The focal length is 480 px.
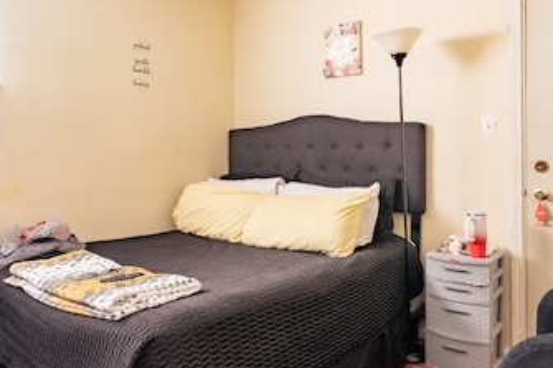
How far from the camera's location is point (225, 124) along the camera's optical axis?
12.5 feet

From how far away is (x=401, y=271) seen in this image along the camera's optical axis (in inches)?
110

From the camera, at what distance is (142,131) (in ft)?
10.4

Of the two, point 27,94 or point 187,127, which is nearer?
point 27,94

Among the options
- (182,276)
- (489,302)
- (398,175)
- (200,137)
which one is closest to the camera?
(182,276)

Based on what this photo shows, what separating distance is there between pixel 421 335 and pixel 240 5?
2731 mm

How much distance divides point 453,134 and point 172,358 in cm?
214

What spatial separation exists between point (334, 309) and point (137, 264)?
950 millimetres

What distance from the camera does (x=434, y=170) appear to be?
9.83 ft

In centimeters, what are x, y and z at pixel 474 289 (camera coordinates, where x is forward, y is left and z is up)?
(256, -101, -54)

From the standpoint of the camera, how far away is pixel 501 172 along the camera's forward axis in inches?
109

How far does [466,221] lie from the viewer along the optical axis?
272cm

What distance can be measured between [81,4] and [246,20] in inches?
54.0

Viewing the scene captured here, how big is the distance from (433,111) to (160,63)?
5.94 ft

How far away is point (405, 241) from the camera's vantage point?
2918mm

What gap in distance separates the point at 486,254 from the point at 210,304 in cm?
162

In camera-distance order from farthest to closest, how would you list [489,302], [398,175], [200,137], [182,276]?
[200,137]
[398,175]
[489,302]
[182,276]

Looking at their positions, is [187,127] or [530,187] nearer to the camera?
[530,187]

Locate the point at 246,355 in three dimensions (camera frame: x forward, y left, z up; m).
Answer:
(1.72, 0.11, -0.60)

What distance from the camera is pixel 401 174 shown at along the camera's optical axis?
2.99 m

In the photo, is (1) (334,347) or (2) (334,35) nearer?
(1) (334,347)

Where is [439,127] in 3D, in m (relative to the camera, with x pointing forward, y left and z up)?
(2.96, -0.97, 0.34)

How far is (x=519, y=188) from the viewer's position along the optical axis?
107 inches
